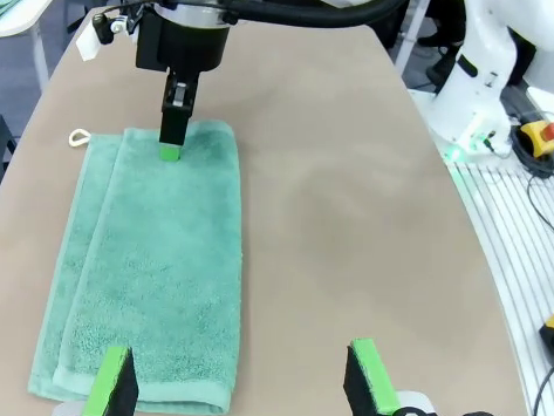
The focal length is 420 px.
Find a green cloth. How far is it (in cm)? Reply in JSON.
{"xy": [145, 281], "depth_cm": 41.1}
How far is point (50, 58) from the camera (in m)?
2.151
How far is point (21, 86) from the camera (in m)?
2.022
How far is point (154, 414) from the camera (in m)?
0.338
